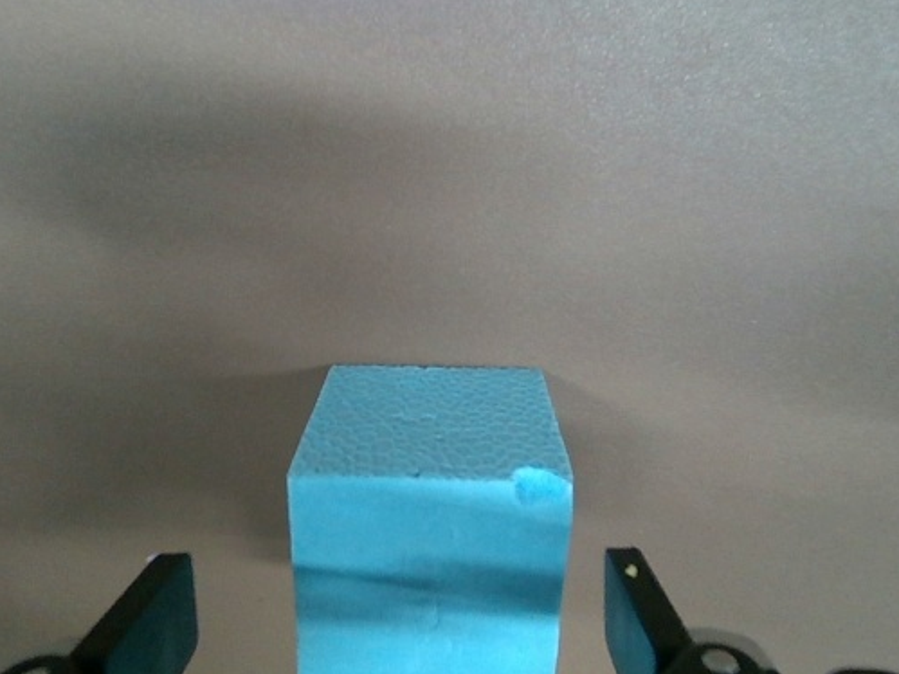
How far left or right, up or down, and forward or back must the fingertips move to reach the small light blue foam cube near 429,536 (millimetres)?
For the jaws to reach the small light blue foam cube near 429,536, they need to travel 7 millimeters right, 15 millimeters up and 19 millimeters back.
